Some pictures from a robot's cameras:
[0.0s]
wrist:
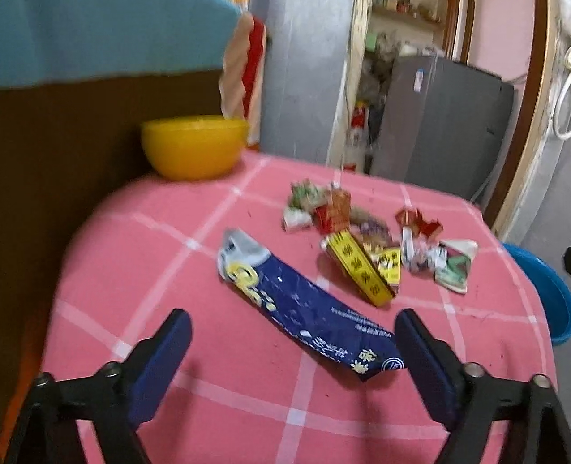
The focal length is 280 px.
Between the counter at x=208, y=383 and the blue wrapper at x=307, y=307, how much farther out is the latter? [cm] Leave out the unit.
3.8
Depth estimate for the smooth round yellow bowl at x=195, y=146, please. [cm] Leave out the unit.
26.5
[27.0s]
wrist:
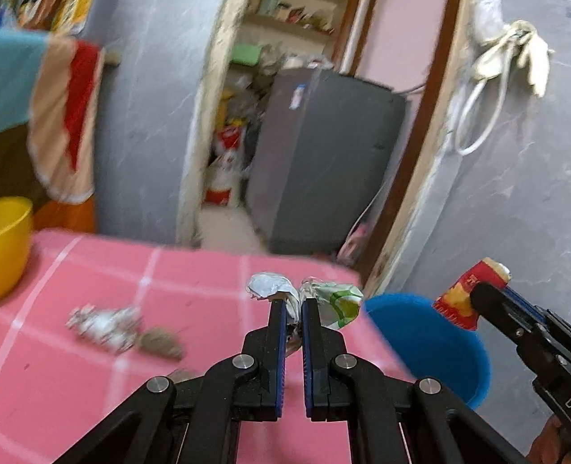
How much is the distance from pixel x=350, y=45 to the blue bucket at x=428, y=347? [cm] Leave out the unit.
189.1
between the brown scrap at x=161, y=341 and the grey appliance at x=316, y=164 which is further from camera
grey appliance
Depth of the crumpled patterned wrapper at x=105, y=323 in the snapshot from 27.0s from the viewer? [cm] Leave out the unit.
16.9
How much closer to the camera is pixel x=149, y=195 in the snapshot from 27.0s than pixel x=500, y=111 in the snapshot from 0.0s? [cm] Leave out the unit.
26.7
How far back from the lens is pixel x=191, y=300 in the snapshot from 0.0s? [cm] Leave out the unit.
16.9
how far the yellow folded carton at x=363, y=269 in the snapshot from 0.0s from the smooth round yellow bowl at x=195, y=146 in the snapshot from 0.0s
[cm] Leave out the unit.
20.4
